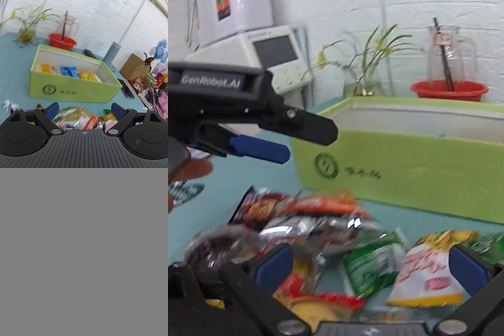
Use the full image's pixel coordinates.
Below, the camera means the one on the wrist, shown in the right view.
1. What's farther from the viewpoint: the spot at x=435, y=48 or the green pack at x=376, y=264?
the spot at x=435, y=48
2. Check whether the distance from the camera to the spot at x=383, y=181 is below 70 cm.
yes
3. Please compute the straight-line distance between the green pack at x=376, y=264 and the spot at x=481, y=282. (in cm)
12.5 cm
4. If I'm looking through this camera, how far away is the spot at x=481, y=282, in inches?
3.4 in
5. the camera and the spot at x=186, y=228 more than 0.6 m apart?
no
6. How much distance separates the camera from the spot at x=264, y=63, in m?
0.760 m
